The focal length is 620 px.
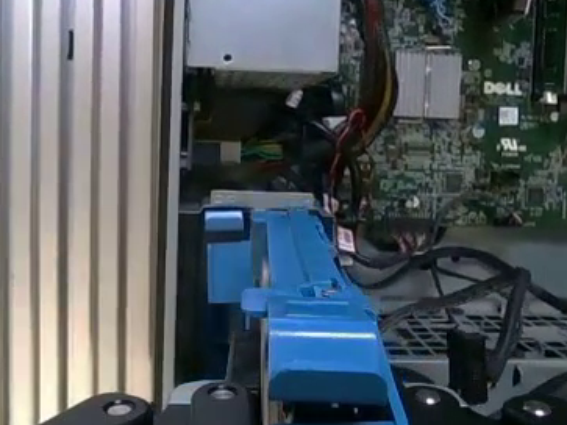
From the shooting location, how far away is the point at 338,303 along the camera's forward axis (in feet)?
0.40

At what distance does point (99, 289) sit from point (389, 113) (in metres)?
0.23

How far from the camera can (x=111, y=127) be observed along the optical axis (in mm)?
418

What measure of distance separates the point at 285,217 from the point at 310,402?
0.380ft

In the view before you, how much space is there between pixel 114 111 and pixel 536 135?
0.29 meters

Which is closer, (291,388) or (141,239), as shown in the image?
(291,388)

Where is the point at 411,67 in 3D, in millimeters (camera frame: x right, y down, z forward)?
(84, -95, 405)

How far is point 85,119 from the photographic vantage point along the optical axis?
41.6cm

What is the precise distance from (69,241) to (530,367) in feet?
0.98

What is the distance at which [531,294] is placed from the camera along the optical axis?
450 millimetres

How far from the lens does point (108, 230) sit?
1.398ft

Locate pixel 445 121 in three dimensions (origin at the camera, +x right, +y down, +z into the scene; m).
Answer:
(0.109, -0.062, 0.419)

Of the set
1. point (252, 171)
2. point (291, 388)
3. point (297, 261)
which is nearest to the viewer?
point (291, 388)

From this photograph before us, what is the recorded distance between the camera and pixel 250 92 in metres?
0.38

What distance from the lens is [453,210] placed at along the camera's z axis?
1.413 ft

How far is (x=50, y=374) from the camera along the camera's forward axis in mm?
434

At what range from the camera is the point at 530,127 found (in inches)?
16.83

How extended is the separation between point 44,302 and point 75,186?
84 mm

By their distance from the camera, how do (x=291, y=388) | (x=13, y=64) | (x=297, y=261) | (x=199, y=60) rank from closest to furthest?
(x=291, y=388), (x=297, y=261), (x=199, y=60), (x=13, y=64)

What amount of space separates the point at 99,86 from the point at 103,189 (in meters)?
0.07

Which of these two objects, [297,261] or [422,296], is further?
[422,296]

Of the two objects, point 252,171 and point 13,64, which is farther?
point 13,64

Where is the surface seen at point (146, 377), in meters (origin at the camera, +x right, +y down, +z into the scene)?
(-0.097, 0.116, 0.442)
